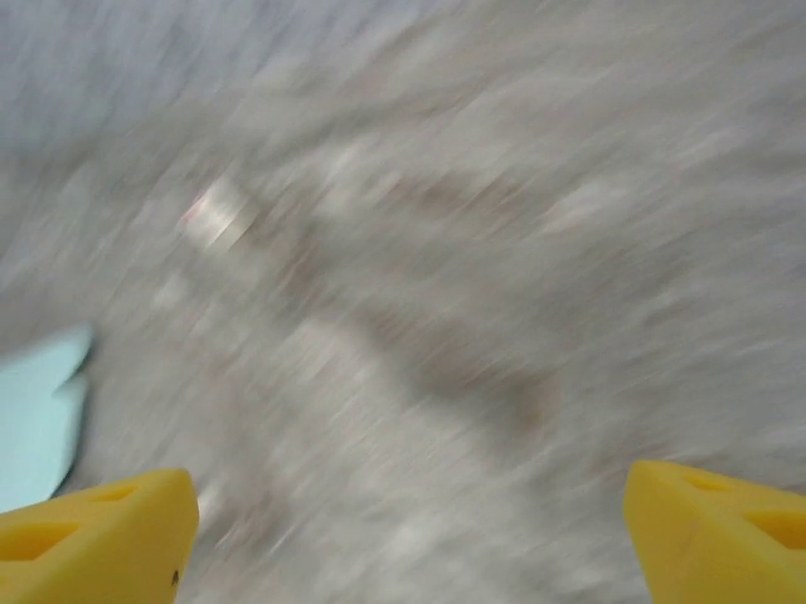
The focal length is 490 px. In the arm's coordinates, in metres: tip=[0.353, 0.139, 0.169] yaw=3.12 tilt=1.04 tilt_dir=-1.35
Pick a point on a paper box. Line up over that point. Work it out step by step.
Paper box: pixel (32, 422)
Where the gripper would land: (544, 551)
Offset right in the image ≈ -0.377 m
Offset up in the image ≈ 0.105 m
Image right, in the arm's axes = (cos(yaw), sin(yaw)) = (cos(3.12), sin(3.12)) = (-1.000, 0.022)
Image up, in the arm's axes = (-sin(yaw), cos(yaw)) = (-0.022, -1.000)
Move = offset right × image right + offset up × image up = -0.377 × (-1.000, 0.022) + 0.105 × (-0.022, -1.000) = (0.375, -0.113) m
Goal = tip + move = (0.353, 0.139) + (0.375, -0.113) = (0.728, 0.026) m
Length of the move = √(0.375² + (-0.113)²) = 0.392 m
Lined up before the move (within 0.02 m)? 0.392 ≥ 0.02, so no
